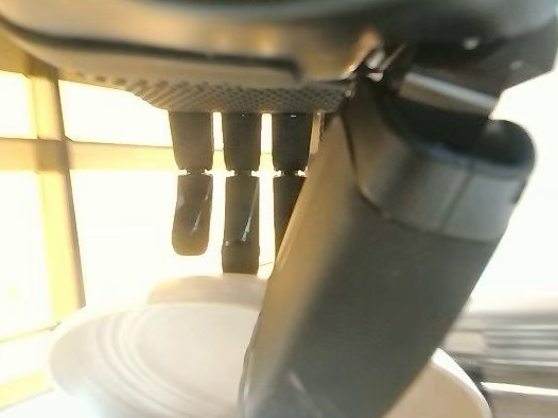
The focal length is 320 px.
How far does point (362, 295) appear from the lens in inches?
2.40

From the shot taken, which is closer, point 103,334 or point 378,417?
point 378,417

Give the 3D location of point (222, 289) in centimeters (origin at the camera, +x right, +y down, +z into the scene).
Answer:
(-2.0, 2.8, 11.1)

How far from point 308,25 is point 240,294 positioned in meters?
0.086

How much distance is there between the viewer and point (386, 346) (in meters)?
0.066

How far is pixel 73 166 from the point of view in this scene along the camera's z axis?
0.472 meters

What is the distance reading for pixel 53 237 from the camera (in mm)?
450

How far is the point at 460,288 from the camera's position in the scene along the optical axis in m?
0.061

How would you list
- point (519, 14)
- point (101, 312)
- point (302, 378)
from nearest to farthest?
point (519, 14) < point (302, 378) < point (101, 312)

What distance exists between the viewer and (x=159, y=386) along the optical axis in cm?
17.9

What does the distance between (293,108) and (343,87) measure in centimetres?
1.9

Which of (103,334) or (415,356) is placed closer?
(415,356)

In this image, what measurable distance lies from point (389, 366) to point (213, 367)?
0.395ft

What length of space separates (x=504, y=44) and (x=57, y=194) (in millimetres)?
536

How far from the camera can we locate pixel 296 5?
0.149ft

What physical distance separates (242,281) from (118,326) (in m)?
0.074

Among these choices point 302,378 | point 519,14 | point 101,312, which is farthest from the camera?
point 101,312

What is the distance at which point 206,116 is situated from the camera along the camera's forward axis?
0.119 metres

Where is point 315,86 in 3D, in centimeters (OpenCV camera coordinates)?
(0.8, -2.7, 7.0)

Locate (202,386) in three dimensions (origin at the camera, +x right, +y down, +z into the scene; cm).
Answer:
(-4.2, 9.7, 17.7)

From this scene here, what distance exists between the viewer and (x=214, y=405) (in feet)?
0.622

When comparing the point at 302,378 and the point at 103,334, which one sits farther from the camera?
the point at 103,334

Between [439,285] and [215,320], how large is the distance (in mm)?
89
